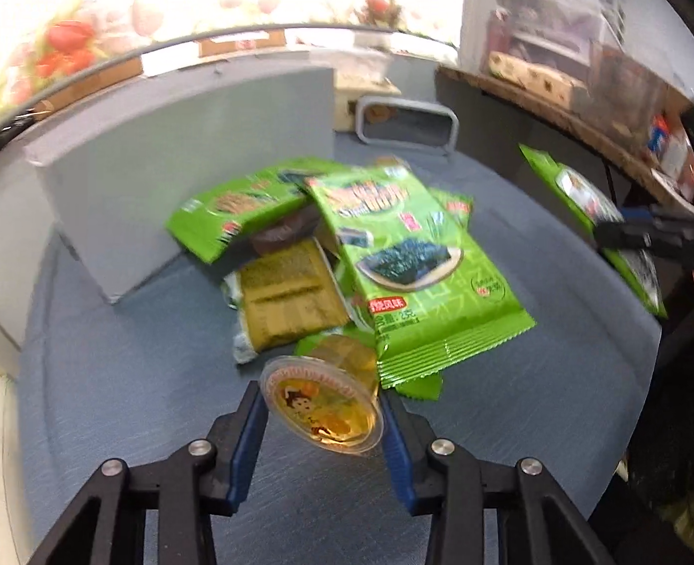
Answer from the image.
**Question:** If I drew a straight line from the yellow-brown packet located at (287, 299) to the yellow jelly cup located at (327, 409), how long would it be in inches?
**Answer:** 3.6 inches

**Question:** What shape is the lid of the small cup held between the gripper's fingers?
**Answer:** Round

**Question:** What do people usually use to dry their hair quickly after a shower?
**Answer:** A hair dryer

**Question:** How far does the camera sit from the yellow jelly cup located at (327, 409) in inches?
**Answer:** 3.9 inches

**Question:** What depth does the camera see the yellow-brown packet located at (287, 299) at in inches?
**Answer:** 7.1 inches

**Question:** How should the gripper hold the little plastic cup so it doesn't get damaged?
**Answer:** Grip it gently by its sides so the thin plastic isn't crushed and the lid stays sealed.

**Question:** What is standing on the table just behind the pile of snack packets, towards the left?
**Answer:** A large grey-white box-like panel stands behind the pile on the left.

